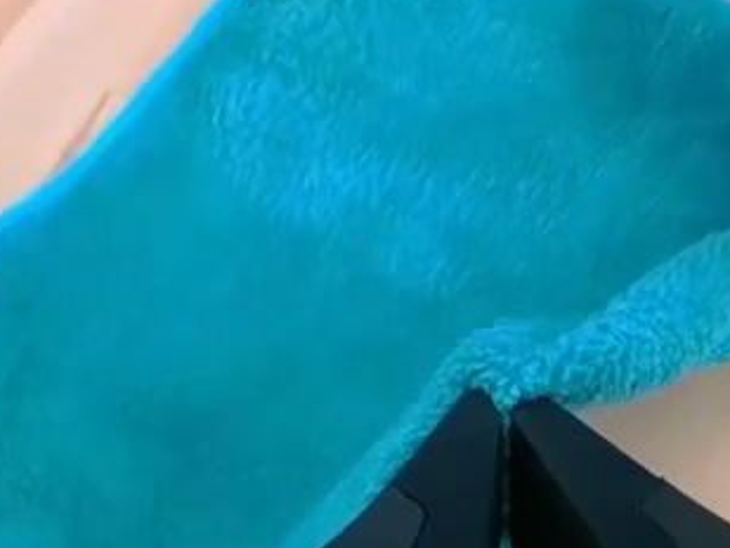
1. Find how much deeper the spot at pixel [239, 546] is than the spot at pixel [542, 421] in this image. Roughly is fine.
The additional distance from the camera to the spot at pixel [239, 546], beyond the spot at pixel [542, 421], is 12 cm.
2. Is the spot at pixel [341, 308] less than 12 cm away from where the picture was taken? Return a boolean.
False
3. Range to the spot at pixel [164, 398]? Roughly is fine.
The spot at pixel [164, 398] is at a depth of 22 cm.
4. what is distance of the spot at pixel [513, 67] to the camera
Roughly is fine.
The photo places the spot at pixel [513, 67] at a depth of 26 cm.
5. Looking at this photo, what's the depth of the spot at pixel [258, 440]? Roughly is fine.
In camera coordinates, the spot at pixel [258, 440] has a depth of 22 cm.
6. Need depth of the spot at pixel [518, 308] from the camera. Roughly is fine.
In camera coordinates, the spot at pixel [518, 308] has a depth of 23 cm.
7. need distance the spot at pixel [239, 546] to the spot at pixel [341, 308]
Roughly is fine.
From the spot at pixel [239, 546] to the spot at pixel [341, 308] it is 7 cm.
